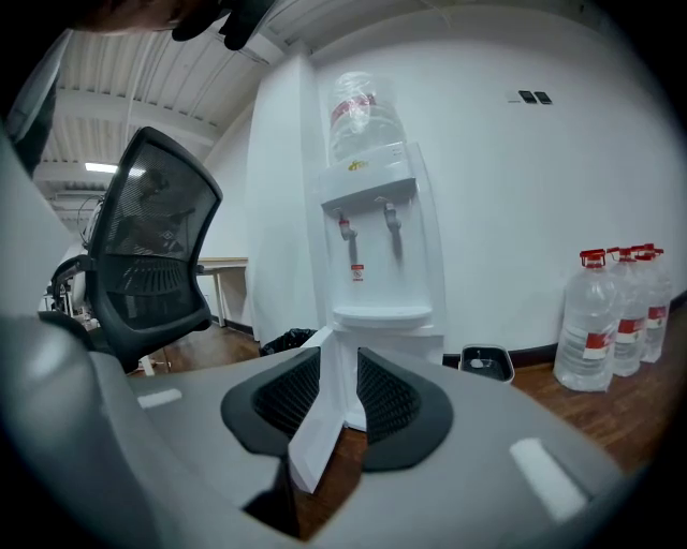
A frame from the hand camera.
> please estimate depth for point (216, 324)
1950 mm
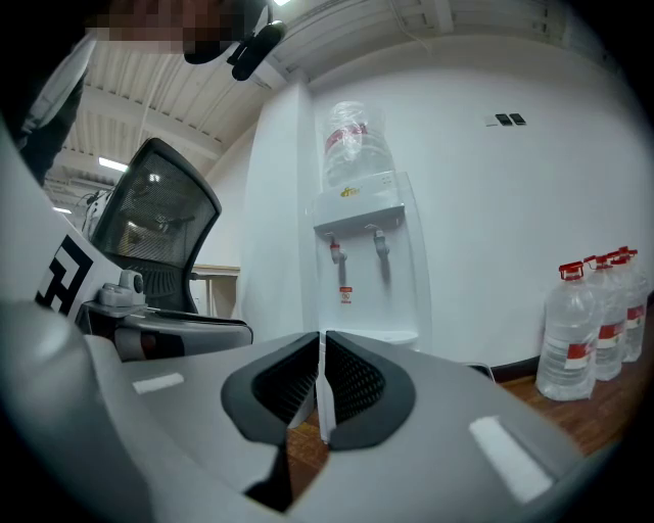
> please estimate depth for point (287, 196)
785 mm
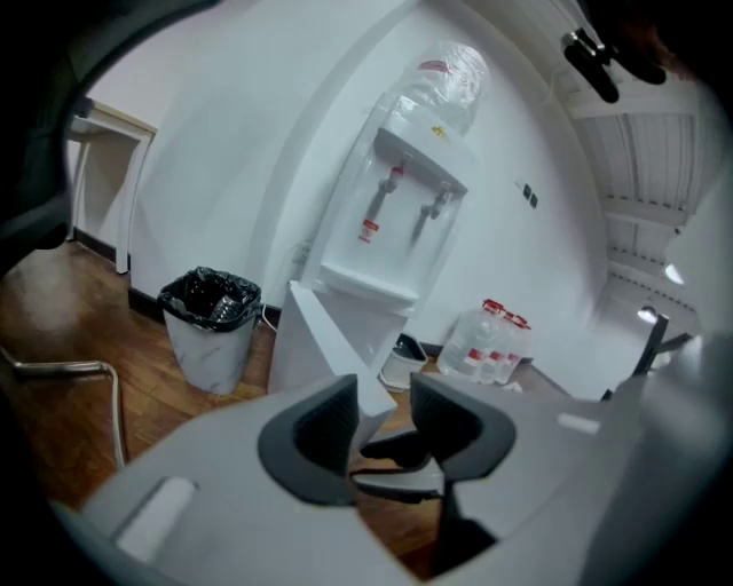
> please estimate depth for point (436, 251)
391 mm
